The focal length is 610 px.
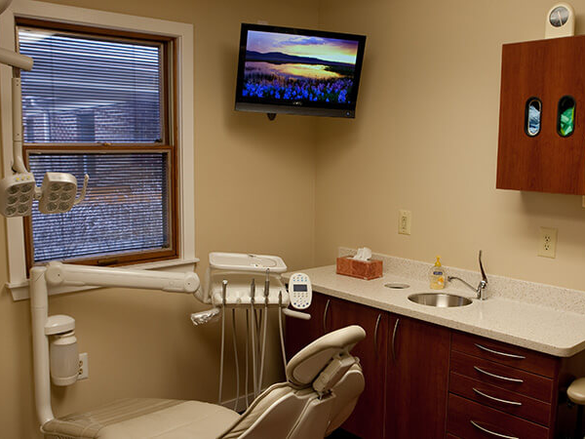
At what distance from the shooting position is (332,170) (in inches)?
148

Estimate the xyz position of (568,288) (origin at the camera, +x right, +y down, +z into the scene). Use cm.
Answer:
(121, 30, 268)

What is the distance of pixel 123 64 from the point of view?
3021 mm

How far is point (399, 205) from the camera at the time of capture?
133 inches

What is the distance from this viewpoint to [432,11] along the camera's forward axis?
314cm

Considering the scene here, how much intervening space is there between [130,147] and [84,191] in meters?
0.66

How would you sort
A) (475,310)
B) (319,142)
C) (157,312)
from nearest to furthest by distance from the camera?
(475,310), (157,312), (319,142)

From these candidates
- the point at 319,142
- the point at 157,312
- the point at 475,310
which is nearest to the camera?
the point at 475,310

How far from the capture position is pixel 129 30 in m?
2.95

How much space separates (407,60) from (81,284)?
2.00 m

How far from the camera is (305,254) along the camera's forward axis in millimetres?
3887

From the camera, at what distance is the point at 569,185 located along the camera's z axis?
2.41 meters

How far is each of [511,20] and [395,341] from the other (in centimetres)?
155

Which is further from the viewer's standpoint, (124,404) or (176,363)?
(176,363)

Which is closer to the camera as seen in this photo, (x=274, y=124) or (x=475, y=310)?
(x=475, y=310)

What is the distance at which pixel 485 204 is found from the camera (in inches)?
117

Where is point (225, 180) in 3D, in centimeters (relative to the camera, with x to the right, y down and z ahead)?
(-37, -21, 341)

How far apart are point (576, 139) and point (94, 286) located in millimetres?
2088

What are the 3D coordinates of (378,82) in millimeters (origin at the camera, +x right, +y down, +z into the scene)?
(483, -768, 3441)

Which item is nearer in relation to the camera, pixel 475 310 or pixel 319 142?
pixel 475 310

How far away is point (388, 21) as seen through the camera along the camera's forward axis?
336 centimetres

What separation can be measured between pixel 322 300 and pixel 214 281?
0.56 m

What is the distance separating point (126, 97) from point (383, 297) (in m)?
1.60
